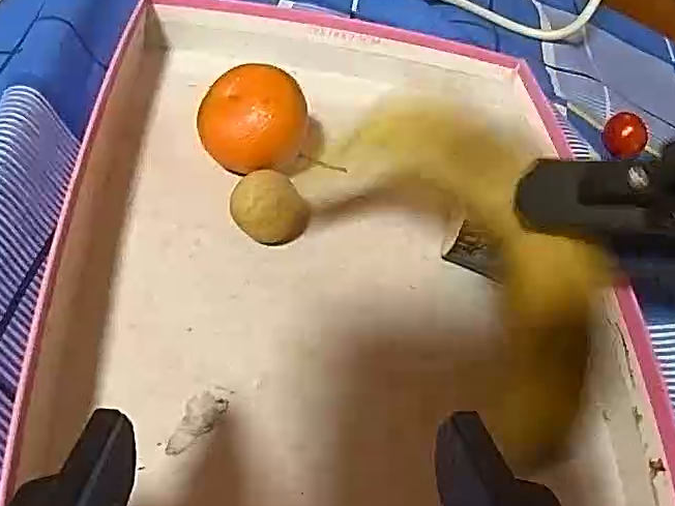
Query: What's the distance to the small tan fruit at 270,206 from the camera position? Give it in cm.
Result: The camera is 21.2 cm from the small tan fruit at 270,206.
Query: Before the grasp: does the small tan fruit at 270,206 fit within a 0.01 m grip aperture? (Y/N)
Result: N.
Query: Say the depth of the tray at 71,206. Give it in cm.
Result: Around 18.0 cm.
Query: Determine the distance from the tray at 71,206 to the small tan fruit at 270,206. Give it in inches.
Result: Roughly 2.6 in in a straight line.
